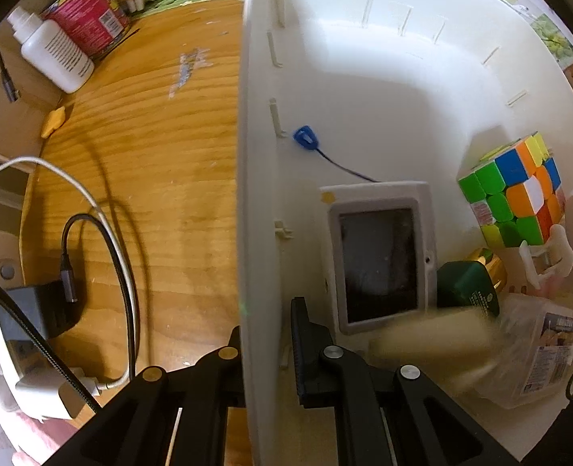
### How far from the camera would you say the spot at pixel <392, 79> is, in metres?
Approximately 0.311 m.

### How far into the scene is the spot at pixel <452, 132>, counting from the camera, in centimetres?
Looks like 29.9 cm.

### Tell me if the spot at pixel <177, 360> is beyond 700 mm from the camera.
No.

